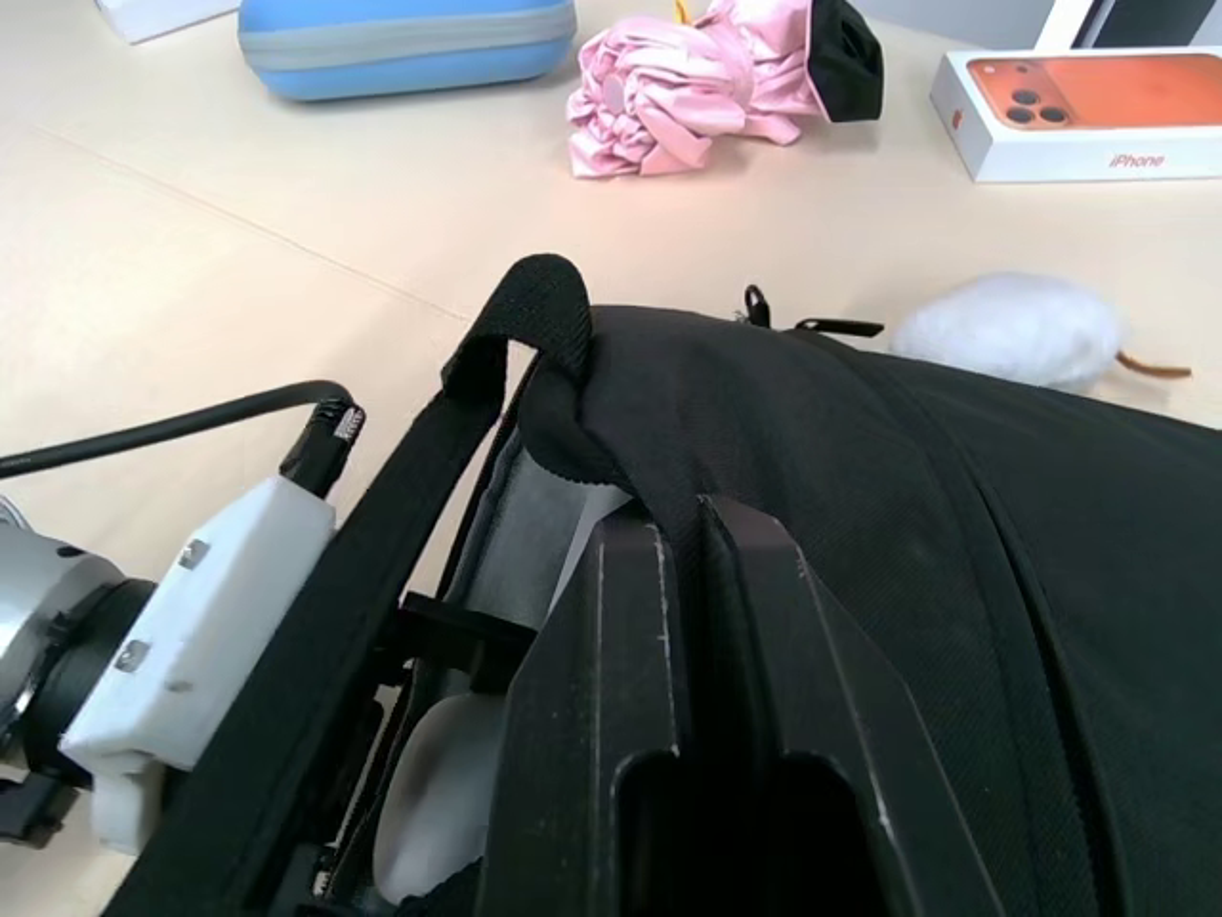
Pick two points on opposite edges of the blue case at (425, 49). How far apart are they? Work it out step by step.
Actual size: about 18.6 cm
Edge pixels: (243, 49), (568, 49)
Size in pixels = 568 - 243 = 325 px
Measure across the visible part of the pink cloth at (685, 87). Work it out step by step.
Actual size: about 12.7 cm
Edge pixels: (568, 102), (805, 72)
Size in pixels = sqrt((805 - 568)^2 + (102 - 72)^2) = 239 px
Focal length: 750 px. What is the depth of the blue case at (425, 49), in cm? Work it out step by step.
Depth = focal length * actual size / size in pixels = 750 * 18.6 / 325 = 42.9 cm
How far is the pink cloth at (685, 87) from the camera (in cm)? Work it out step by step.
Depth = focal length * actual size / size in pixels = 750 * 12.7 / 239 = 39.9 cm
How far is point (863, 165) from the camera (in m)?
0.413
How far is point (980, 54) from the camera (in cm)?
44.9
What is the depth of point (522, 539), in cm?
16.8
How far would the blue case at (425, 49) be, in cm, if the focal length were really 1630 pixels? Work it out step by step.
Depth = focal length * actual size / size in pixels = 1630 * 18.6 / 325 = 93.3 cm
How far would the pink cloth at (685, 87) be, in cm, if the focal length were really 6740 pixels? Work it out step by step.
Depth = focal length * actual size / size in pixels = 6740 * 12.7 / 239 = 358.2 cm
